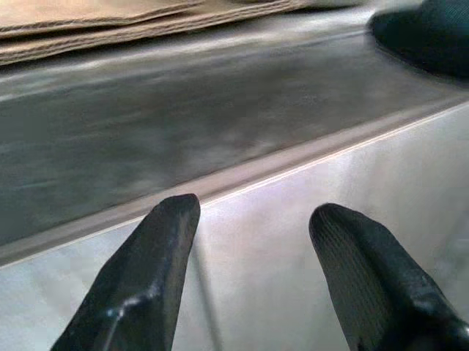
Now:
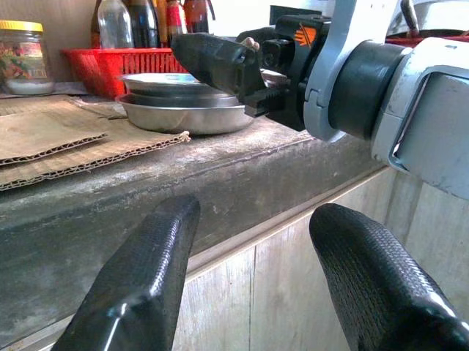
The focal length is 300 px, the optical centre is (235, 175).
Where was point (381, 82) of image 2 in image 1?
out of view
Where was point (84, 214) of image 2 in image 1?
[192, 75]
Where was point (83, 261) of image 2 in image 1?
[188, 135]
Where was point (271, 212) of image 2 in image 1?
[389, 109]
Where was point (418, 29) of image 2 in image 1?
out of view
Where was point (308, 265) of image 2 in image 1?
[412, 180]
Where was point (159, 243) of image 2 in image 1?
on the gripper
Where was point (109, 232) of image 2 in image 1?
[216, 104]
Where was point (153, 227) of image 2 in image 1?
on the gripper
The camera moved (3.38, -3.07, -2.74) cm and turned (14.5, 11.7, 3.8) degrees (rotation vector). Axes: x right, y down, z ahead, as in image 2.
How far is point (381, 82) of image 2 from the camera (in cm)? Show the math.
Same point in image 1: out of view, so can't triangulate
Depth ~ 12.5 cm
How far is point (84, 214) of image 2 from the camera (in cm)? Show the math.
Same point in image 1: (192, 75)
Lens distortion: small
Without the rotation = (192, 75) rotated by (-14.5, -11.7, -3.8) degrees = (126, 157)
Shift in y = 157 - 214 = -57 px
Pixels from centre = 157 - 175 = -18 px
Depth = (focal length * move down - pixels from centre * move ahead) / shift = (300 * (-3.07) - (-18) * (-2.74)) / (-57) = (-921 - 49.32) / (-57) = -970.32 / (-57) = 17.0 cm
